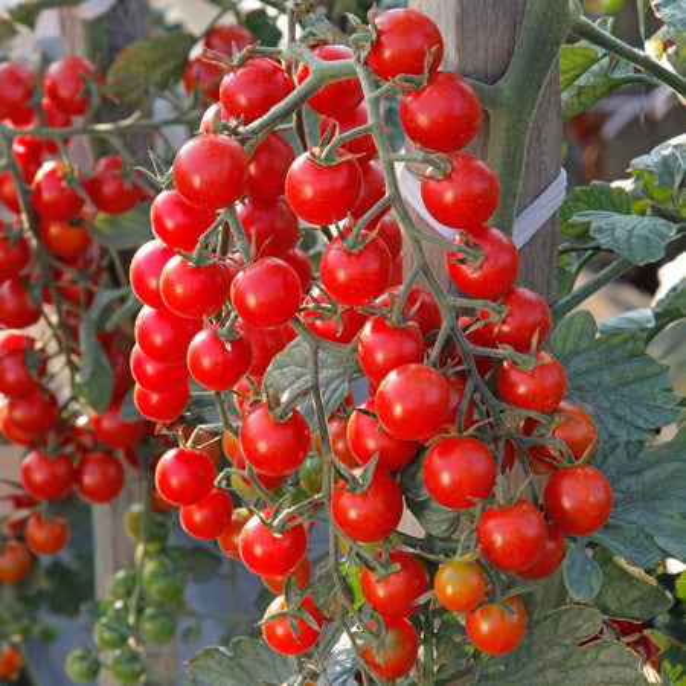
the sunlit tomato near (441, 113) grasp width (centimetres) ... 3
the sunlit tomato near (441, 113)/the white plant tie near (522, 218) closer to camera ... sunlit tomato
